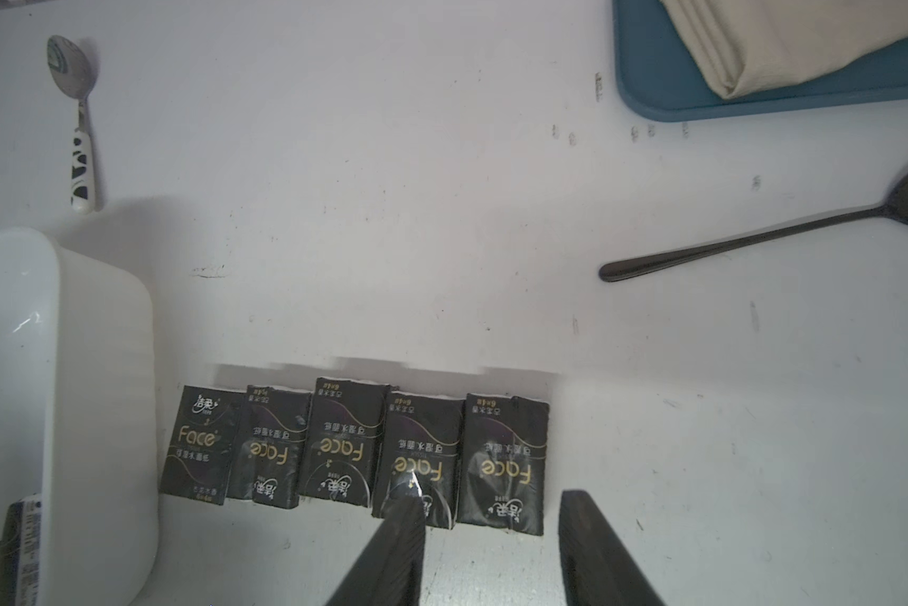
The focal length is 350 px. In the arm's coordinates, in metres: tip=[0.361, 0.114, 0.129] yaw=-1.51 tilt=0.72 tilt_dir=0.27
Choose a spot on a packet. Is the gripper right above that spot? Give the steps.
Packet: at (504, 422)
Spot straight below the gripper: (501, 451)
Error right in the picture ≈ 0.002 m
Error up in the picture ≈ 0.013 m
Picture right, in the arm's axes = (cos(yaw), sin(yaw)) = (cos(-1.51), sin(-1.51)) = (0.061, -0.998)
Picture up, in the arm's axes = (-sin(yaw), cos(yaw)) = (0.998, 0.061)
Move = error right × picture right + error up × picture up = 0.002 × (0.061, -0.998) + 0.013 × (0.998, 0.061) = (0.013, -0.001) m
Target = tip + move = (0.361, 0.114) + (0.013, -0.001) = (0.374, 0.113) m
Length of the move = √(0.013² + (-0.001)²) = 0.013 m
Lined up (within 0.02 m)? 0.013 < 0.02, so yes
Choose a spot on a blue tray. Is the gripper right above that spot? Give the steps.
Blue tray: at (663, 86)
Spot straight below the gripper: (501, 451)
Error right in the picture ≈ 0.101 m
Error up in the picture ≈ 0.196 m
Picture right, in the arm's axes = (cos(yaw), sin(yaw)) = (cos(-1.51), sin(-1.51)) = (0.061, -0.998)
Picture up, in the arm's axes = (-sin(yaw), cos(yaw)) = (0.998, 0.061)
Move = error right × picture right + error up × picture up = 0.101 × (0.061, -0.998) + 0.196 × (0.998, 0.061) = (0.202, -0.089) m
Target = tip + move = (0.361, 0.114) + (0.202, -0.089) = (0.563, 0.025) m
Length of the move = √(0.202² + (-0.089)²) = 0.221 m
Lined up (within 0.02 m)? 0.221 ≥ 0.02, so no
